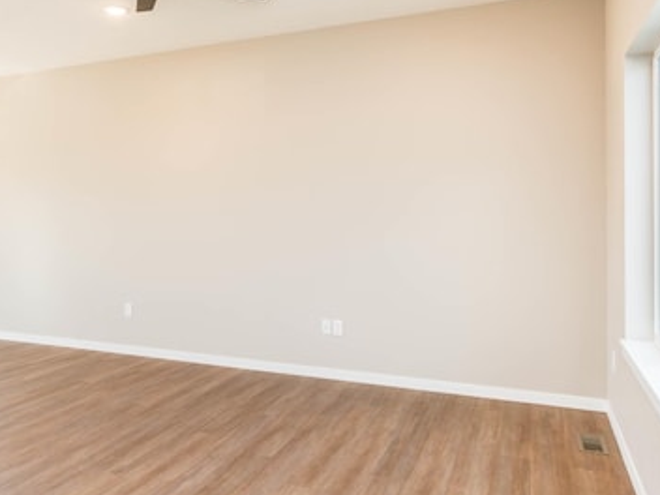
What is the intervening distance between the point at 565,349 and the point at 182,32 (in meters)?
3.71

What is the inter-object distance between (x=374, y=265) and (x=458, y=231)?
68cm

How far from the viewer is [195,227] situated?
15.9ft

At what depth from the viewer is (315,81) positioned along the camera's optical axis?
14.4ft

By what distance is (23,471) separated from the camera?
9.17ft

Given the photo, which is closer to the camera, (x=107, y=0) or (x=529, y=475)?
(x=529, y=475)

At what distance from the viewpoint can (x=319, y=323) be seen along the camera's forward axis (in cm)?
450

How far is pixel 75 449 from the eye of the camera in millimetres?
3078

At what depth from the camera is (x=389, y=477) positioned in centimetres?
290

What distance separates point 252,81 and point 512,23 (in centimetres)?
206

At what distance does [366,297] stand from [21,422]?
2528 millimetres

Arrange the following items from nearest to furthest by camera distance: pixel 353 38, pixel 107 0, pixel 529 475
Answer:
pixel 529 475 → pixel 107 0 → pixel 353 38

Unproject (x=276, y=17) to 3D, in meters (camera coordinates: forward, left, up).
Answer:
(4.06, 0.41, 1.74)

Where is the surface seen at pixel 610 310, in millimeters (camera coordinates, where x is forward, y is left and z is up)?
(3639, -1713, -374)

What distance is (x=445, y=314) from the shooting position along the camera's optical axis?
4170 millimetres

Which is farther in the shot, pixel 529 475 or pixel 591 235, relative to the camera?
pixel 591 235

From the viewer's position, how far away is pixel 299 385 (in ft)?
14.2

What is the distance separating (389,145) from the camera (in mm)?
4223

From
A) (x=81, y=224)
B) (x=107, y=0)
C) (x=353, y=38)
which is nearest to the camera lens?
(x=107, y=0)

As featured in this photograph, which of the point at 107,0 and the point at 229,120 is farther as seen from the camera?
the point at 229,120

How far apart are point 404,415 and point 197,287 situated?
2.13m

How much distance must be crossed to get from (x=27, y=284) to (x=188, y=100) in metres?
2.65

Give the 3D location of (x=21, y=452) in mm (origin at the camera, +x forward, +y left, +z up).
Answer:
(3007, 1722, -1135)
